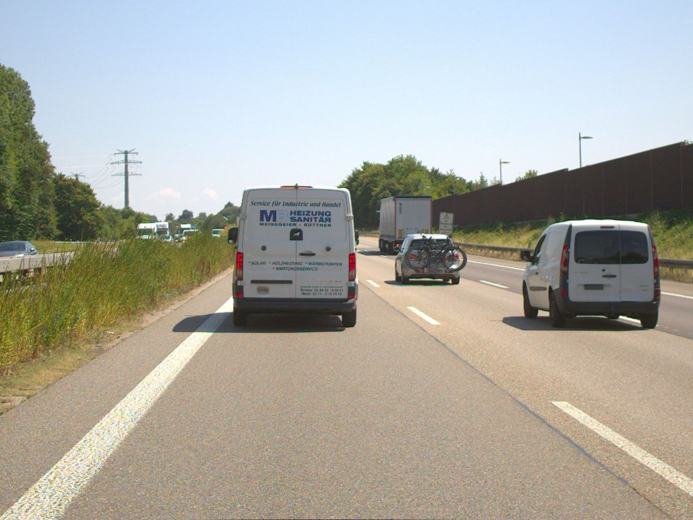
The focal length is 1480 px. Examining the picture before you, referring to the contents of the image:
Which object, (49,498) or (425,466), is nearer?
(49,498)

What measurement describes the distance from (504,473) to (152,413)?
3917mm

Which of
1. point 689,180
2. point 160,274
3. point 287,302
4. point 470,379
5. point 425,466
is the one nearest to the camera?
point 425,466

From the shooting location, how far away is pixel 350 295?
73.0 feet

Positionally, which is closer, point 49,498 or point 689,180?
point 49,498

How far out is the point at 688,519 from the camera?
8104 millimetres

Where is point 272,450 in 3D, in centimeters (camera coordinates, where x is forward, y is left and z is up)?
(1042, 52, -133)

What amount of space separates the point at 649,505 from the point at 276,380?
24.0 feet

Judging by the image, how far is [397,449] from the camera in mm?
10489

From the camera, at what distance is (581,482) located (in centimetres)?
936

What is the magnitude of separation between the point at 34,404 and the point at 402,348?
7363 millimetres

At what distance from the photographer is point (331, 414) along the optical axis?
41.2ft

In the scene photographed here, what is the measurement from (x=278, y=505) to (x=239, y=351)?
35.6 ft

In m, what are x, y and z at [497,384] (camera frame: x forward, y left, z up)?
(15.23, -1.55, -1.27)

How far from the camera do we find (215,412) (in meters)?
12.6

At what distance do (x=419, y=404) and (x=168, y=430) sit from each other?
2800 millimetres

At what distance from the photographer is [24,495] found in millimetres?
8474

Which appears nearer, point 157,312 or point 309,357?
point 309,357

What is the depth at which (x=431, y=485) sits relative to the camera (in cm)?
905

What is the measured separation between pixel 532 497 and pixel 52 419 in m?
4.78

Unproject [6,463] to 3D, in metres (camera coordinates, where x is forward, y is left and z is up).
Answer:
(9.77, 2.25, -1.33)

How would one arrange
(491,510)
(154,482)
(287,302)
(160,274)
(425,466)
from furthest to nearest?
(160,274), (287,302), (425,466), (154,482), (491,510)

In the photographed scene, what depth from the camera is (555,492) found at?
889 cm
